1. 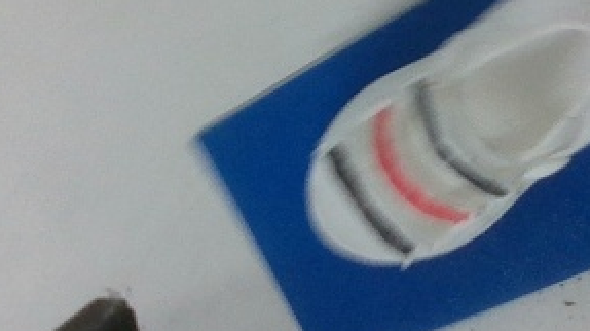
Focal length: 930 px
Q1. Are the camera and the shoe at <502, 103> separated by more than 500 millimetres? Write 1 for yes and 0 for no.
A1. 0

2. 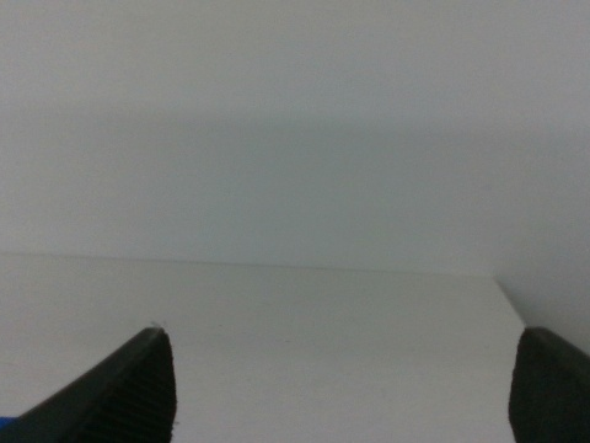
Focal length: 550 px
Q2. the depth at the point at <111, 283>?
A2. It's about 611 millimetres away.

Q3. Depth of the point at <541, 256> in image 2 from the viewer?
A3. About 661 millimetres.

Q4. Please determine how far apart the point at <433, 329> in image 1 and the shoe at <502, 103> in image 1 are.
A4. ~95 millimetres

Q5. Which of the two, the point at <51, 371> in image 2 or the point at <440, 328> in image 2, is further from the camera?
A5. The point at <440, 328> in image 2 lies farther out.

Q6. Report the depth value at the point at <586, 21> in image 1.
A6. That's 237 millimetres.

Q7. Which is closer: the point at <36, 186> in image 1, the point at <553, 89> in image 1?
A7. Should be the point at <553, 89> in image 1.

